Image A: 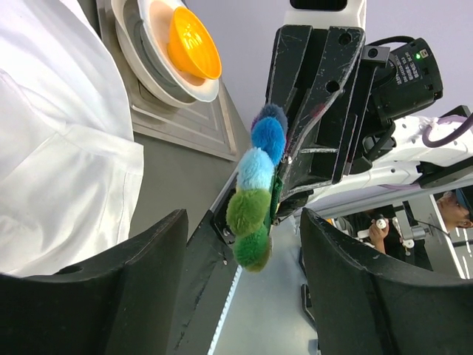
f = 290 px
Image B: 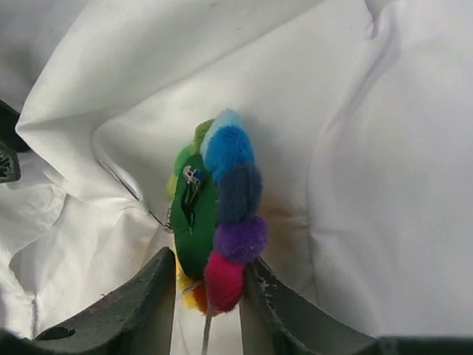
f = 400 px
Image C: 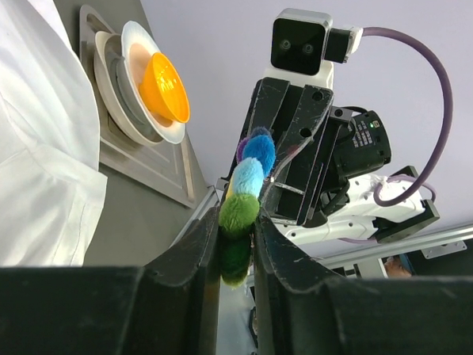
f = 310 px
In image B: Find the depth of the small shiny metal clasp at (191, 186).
Depth: 13.0 cm.
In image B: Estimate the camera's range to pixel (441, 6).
13.7 cm.
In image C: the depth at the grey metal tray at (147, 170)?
Around 51.7 cm.
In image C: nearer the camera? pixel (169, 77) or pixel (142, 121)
Closer: pixel (142, 121)
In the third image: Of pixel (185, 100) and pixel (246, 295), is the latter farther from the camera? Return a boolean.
True
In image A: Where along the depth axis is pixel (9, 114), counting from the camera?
It's about 21.9 cm away.
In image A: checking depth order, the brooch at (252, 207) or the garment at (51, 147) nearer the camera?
The brooch sits closer.
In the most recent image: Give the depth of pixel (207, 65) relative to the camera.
About 76.4 cm from the camera.
